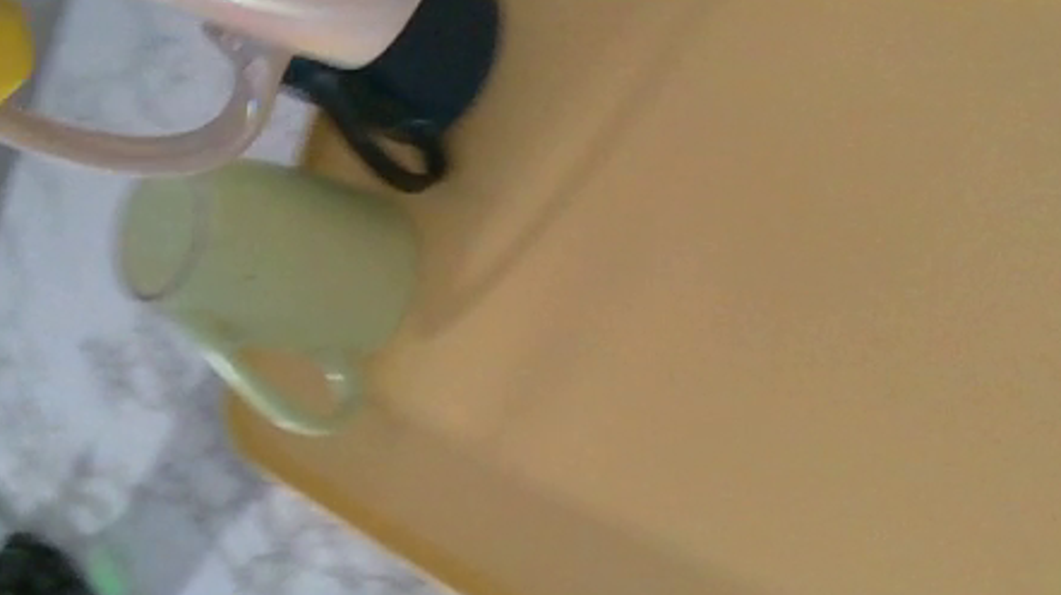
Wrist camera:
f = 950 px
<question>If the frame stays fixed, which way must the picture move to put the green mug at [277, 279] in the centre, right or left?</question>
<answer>right</answer>
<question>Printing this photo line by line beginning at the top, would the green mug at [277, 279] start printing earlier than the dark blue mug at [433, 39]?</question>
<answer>no</answer>
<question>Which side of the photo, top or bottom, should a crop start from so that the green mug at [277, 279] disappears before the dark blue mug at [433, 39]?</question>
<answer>bottom</answer>
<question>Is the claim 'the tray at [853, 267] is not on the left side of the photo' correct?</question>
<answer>yes</answer>
